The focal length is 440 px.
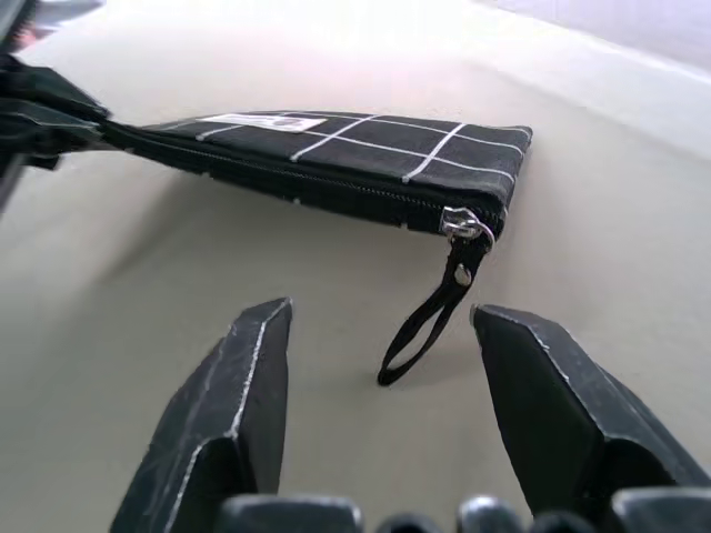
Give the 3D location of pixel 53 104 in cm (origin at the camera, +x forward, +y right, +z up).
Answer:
(18.0, -12.4, 6.8)

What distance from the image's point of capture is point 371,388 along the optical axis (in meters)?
0.135

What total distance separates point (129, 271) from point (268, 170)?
0.443 feet

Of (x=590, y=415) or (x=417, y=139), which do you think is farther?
(x=417, y=139)

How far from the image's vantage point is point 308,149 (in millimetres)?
148

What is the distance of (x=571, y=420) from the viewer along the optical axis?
0.204ft

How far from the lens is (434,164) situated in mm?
129

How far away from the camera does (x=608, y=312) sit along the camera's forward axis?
0.492 feet

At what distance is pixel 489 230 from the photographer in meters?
0.106

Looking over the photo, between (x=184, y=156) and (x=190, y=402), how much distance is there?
12.6 cm

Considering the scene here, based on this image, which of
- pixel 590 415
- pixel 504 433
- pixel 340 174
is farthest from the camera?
pixel 340 174

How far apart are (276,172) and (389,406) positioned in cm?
7.9

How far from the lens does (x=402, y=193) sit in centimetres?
11.6

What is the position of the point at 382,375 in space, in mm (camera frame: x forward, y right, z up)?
(138, 10, -34)

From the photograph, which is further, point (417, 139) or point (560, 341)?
point (417, 139)

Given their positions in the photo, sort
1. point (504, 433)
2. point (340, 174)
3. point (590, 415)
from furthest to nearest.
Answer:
point (340, 174) > point (504, 433) > point (590, 415)

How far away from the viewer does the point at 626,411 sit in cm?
6.1

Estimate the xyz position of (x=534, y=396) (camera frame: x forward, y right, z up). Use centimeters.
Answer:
(7.1, 3.0, -2.1)

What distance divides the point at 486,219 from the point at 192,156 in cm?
11.1

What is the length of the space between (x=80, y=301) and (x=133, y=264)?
0.034 meters

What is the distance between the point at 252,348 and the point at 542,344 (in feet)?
0.155

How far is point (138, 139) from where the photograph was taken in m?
0.171

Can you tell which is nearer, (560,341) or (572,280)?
(560,341)
